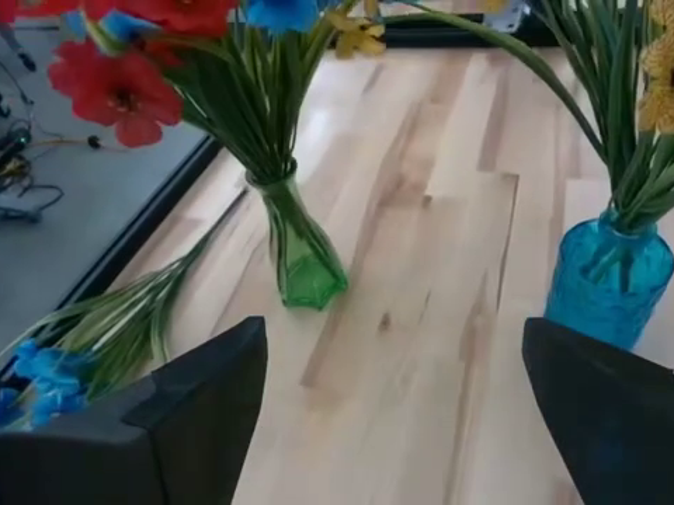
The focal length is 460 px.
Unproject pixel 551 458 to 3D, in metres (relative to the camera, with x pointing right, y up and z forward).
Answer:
(0.134, -0.128, 0.275)

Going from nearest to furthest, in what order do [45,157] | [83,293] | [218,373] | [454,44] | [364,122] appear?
[218,373] < [83,293] < [364,122] < [454,44] < [45,157]

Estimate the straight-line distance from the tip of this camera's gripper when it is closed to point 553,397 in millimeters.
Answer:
36

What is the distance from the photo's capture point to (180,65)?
213 millimetres

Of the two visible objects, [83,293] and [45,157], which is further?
[45,157]

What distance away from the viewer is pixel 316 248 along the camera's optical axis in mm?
363

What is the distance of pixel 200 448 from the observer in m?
0.072

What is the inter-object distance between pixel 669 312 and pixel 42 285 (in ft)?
6.717

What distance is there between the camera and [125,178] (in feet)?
7.243

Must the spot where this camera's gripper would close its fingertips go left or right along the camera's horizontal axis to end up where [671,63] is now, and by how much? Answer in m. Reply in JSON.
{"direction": "right", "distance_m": 0.093}

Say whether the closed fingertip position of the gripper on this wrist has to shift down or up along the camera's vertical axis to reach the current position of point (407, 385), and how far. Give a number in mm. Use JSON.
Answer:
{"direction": "down", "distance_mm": 76}

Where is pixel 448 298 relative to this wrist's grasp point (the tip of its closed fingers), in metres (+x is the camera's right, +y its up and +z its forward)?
(0.077, -0.017, 0.261)

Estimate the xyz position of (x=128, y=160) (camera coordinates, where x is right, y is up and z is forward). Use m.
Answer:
(-1.041, 0.461, 2.318)

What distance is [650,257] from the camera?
0.248 metres

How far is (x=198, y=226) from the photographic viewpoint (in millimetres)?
493

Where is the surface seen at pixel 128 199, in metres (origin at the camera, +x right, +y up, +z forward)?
(-0.939, 0.238, 2.089)

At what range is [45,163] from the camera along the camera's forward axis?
244.2 cm

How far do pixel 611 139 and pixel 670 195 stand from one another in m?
0.044

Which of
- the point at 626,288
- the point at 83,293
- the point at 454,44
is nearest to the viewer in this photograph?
the point at 626,288

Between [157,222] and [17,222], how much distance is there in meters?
2.068

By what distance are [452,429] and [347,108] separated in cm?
43.2

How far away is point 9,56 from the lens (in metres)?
3.427

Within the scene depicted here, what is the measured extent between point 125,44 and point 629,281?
0.908ft

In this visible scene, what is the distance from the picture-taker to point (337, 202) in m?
0.475

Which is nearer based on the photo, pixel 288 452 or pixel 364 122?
pixel 288 452

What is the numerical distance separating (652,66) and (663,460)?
5.08 inches
